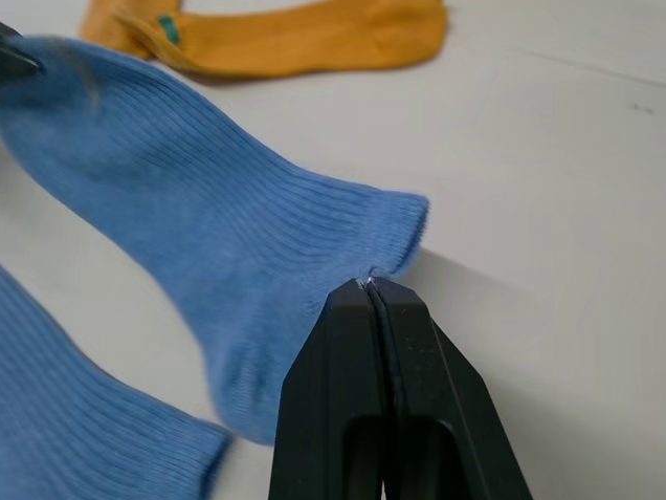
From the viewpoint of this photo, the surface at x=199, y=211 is 17.3cm away.
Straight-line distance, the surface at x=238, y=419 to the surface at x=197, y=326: 4.0cm.
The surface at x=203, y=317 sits 15.5cm from the camera.
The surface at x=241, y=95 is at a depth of 23.6cm.
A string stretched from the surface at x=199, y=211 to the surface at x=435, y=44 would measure 17.2cm.
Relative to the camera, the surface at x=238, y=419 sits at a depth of 13.6cm.
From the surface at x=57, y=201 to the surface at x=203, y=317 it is 11.8cm.
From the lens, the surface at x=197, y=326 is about 15.6cm away.
